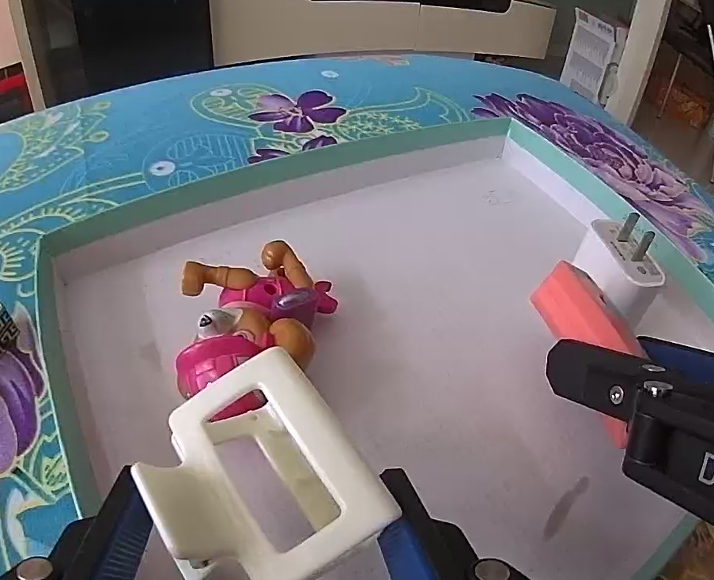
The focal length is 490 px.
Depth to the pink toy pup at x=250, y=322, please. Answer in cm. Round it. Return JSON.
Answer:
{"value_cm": 15}
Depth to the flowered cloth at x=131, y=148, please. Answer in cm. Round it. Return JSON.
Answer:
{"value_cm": 27}
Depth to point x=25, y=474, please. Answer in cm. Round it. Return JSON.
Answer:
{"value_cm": 13}
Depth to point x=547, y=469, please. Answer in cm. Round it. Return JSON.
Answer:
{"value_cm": 16}
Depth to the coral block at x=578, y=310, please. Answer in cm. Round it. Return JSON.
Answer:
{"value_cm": 16}
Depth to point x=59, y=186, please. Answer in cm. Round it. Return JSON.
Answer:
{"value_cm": 24}
